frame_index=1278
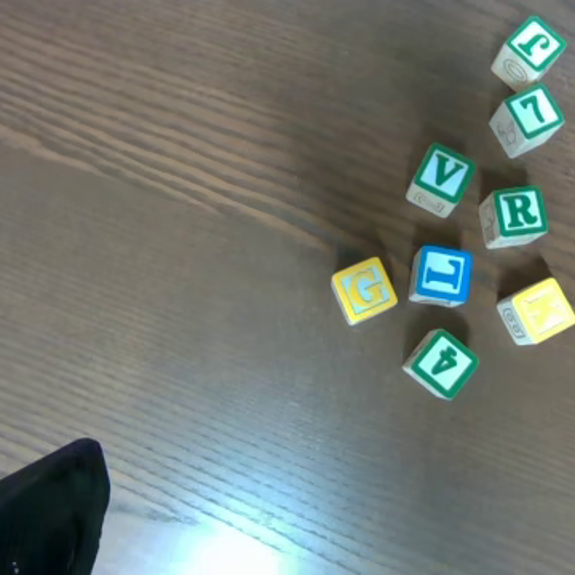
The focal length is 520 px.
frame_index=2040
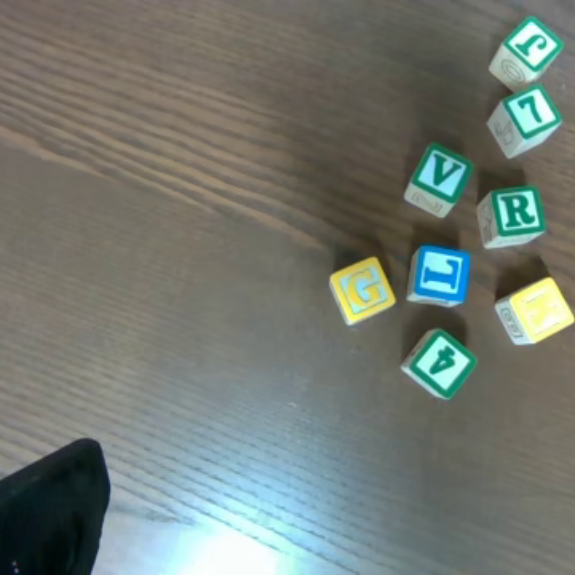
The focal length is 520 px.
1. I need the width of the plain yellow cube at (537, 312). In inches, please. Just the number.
1.5
